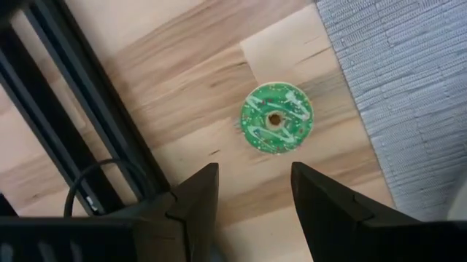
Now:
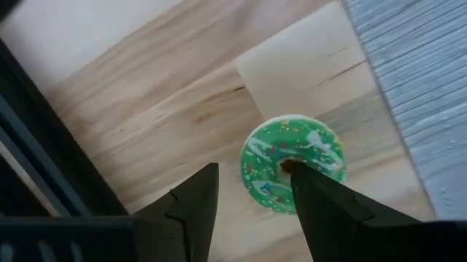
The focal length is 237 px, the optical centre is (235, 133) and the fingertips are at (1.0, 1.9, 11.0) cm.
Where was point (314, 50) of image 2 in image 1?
[295, 38]
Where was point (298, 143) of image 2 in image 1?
[280, 99]
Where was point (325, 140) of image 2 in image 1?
[298, 98]
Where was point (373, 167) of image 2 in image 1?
[335, 125]
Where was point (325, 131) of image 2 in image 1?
[298, 92]
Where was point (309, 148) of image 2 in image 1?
[287, 102]
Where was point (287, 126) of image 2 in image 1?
[273, 88]
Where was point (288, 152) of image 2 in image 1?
[273, 106]
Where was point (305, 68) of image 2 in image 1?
[289, 50]
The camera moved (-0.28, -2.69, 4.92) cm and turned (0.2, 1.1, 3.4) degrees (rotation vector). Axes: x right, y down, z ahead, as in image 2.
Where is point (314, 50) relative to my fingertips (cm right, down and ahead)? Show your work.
Same point in image 1: (295, 38)
Lens distortion: small
With the camera's turn undone = (295, 38) rotated by (-0.2, -1.1, -3.4) degrees = (284, 36)
Shift in x = 284 - 314 = -30 px
Pixels from centre = 284 - 235 = 49 px
Depth = (focal length * move right - pixels from centre * move ahead) / shift = (237 * (-0.28) - 49 * 4.92) / (-30) = (-66.36 - 241.08) / (-30) = -307.44 / (-30) = 10.2 cm
Right of the camera = (x - centre x) * depth / focal length = (314 - 235) * 10.2 / 237 = 3.4 cm
Down from the camera = (y - centre y) * depth / focal length = (50 - 133) * 10.2 / 237 = -3.6 cm
From the fingertips = (right, down, depth) - fingertips = (3.4, -3.6, 10.2) - (1.0, 1.9, 11.0) = (2.4, -5.5, -0.8) cm
Would closing now pinch that exact spot? no
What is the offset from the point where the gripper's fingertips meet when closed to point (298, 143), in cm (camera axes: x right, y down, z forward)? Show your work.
Same point in image 1: (280, 99)
Lens distortion: small
With the camera's turn undone = (280, 99) rotated by (-0.2, -1.1, -3.4) degrees = (273, 97)
Shift in y = 97 - 143 = -46 px
Pixels from centre = 97 - 133 = -36 px
Depth = (focal length * move down - pixels from centre * move ahead) / shift = (237 * (-2.69) - (-36) * 4.92) / (-46) = (-637.53 - (-177.12)) / (-46) = -460.41 / (-46) = 10.0 cm
Right of the camera = (x - centre x) * depth / focal length = (298 - 235) * 10.0 / 237 = 2.7 cm
Down from the camera = (y - centre y) * depth / focal length = (143 - 133) * 10.0 / 237 = 0.4 cm
From the fingertips = (right, down, depth) - fingertips = (2.7, 0.4, 10.0) - (1.0, 1.9, 11.0) = (1.7, -1.5, -1.0) cm
Would closing now pinch that exact spot? maybe
